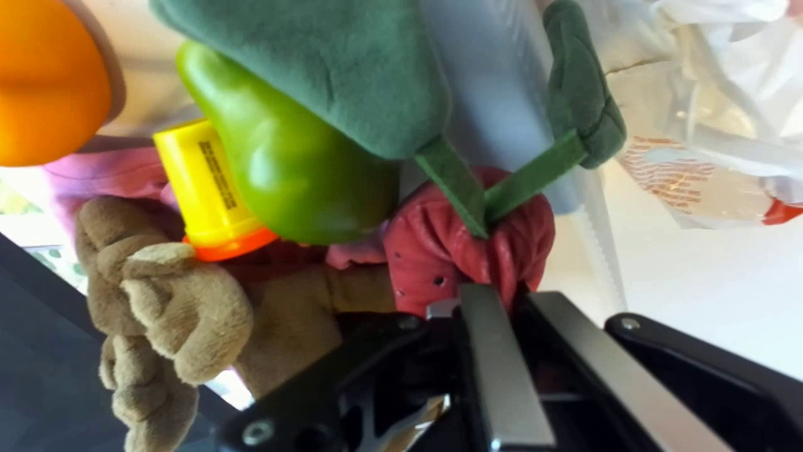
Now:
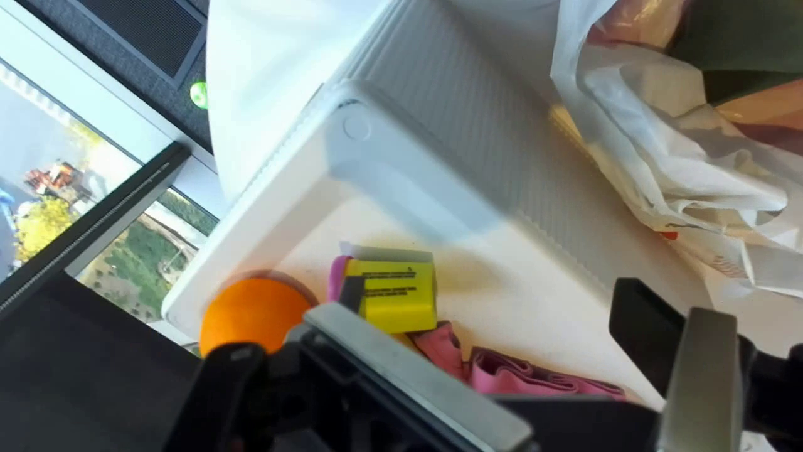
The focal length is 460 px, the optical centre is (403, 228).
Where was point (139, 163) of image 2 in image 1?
out of view
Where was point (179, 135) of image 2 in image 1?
out of view
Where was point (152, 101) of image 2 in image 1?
out of view
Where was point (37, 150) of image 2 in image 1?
out of view
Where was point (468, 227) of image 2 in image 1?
out of view
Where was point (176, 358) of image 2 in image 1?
out of view
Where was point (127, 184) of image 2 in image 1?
out of view
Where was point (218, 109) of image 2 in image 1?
out of view
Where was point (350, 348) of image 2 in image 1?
on the gripper
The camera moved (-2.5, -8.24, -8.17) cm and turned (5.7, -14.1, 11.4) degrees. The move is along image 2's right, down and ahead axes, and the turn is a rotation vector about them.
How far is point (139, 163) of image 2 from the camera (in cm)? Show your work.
Match in image 1: out of view, so can't triangulate
Depth ≈ 144.3 cm
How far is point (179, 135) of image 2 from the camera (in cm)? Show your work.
Match in image 1: out of view, so can't triangulate
Depth ≈ 136.4 cm
